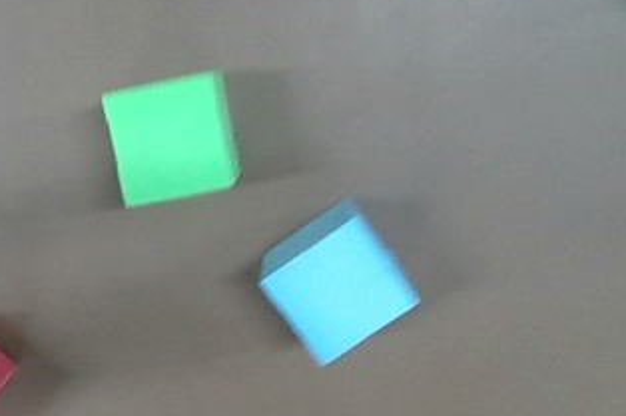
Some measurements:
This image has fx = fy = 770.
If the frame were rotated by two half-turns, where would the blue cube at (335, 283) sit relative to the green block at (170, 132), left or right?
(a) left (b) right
b
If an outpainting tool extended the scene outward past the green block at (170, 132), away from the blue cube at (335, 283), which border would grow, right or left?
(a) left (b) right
a
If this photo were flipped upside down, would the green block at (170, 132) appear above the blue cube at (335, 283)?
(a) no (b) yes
a
